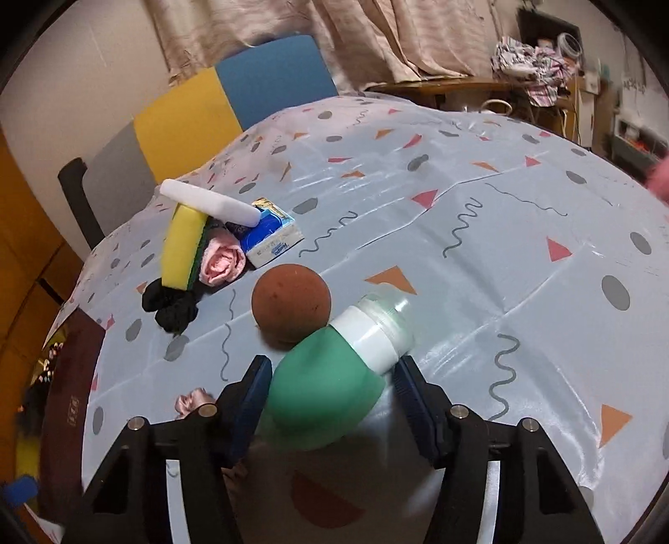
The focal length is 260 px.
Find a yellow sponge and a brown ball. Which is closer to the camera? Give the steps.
Yellow sponge: pixel (182, 244), depth ≈ 18.7 cm
Brown ball: pixel (291, 303), depth ≈ 12.8 cm
Comparison: 12.8 < 18.7
Answer: brown ball
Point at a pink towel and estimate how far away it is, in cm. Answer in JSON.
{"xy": [224, 259], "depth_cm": 20.7}
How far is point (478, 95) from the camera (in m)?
0.659
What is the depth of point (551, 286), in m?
0.122
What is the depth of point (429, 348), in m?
0.129
